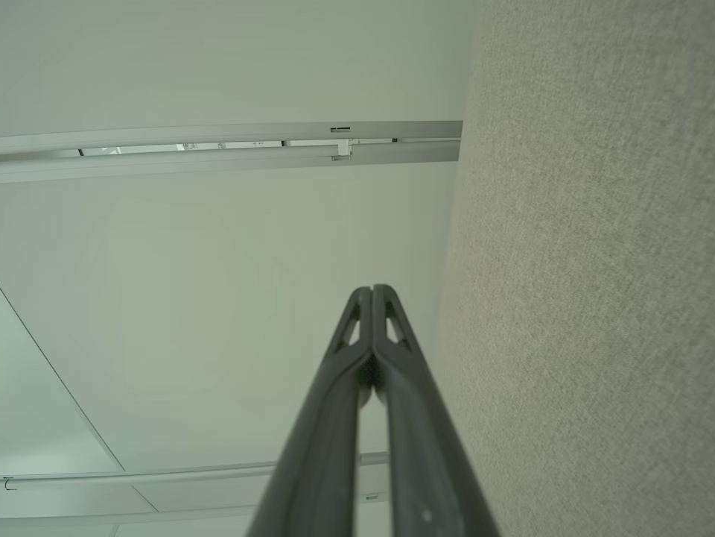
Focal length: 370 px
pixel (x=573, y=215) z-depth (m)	0.203
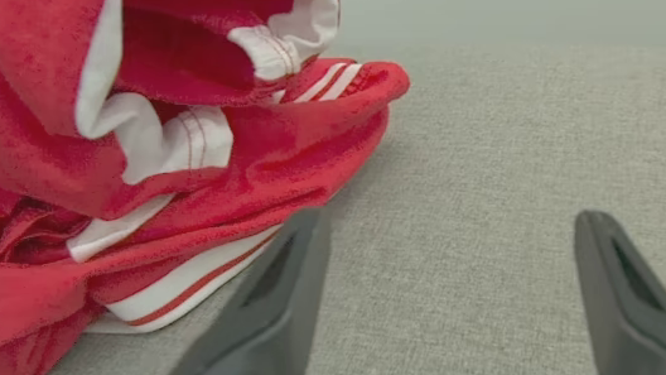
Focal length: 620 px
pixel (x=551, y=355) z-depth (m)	0.204
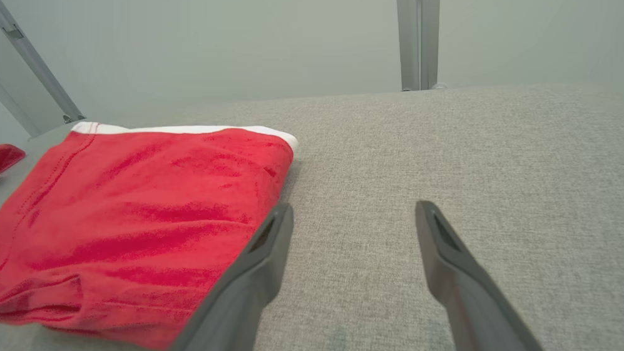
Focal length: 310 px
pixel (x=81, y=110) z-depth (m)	0.996
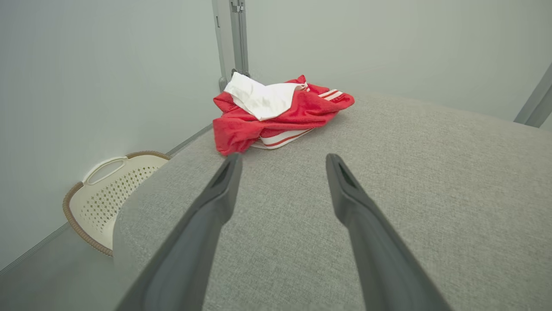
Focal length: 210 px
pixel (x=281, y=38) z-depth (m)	0.797
